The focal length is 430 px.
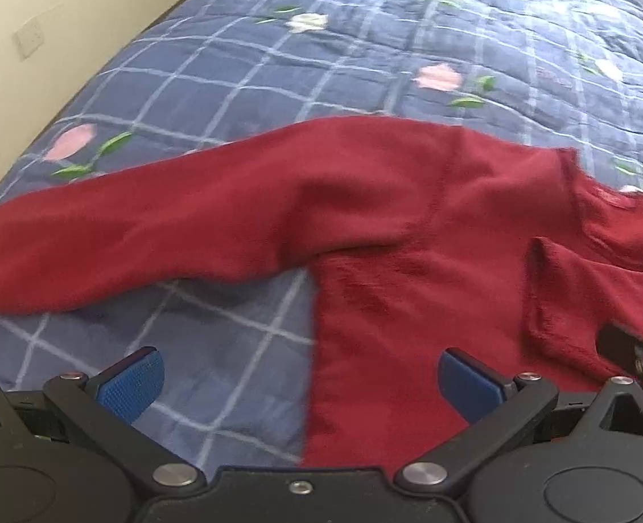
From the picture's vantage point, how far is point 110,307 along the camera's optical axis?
0.240 m

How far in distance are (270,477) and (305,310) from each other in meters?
0.191

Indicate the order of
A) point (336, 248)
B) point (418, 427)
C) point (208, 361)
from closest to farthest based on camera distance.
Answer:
1. point (418, 427)
2. point (208, 361)
3. point (336, 248)

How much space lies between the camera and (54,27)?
2.943ft

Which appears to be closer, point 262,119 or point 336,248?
point 336,248

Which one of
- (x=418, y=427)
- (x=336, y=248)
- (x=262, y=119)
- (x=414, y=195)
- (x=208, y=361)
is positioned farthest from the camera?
(x=262, y=119)

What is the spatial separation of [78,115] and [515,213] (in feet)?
1.259

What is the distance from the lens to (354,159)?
11.49 inches

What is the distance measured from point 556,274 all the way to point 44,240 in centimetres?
34.4

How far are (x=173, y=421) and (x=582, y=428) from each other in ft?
0.661

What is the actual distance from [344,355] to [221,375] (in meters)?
0.070

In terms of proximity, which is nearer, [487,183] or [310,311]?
[310,311]

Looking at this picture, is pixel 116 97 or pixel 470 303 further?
pixel 116 97

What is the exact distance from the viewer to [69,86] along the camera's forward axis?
105.6 cm

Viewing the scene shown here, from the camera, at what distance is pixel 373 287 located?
25.0cm

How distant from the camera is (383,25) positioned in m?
0.425

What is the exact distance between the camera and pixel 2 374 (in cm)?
21.2

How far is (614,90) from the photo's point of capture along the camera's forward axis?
0.414 meters

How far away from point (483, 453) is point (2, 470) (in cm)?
8.3

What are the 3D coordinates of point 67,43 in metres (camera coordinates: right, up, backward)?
(-0.749, 0.646, -0.973)

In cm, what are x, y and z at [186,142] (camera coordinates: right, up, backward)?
(-10.7, 9.5, -31.7)

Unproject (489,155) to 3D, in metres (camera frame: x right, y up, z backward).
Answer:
(0.133, 0.083, -0.311)

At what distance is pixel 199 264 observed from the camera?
22.3 centimetres
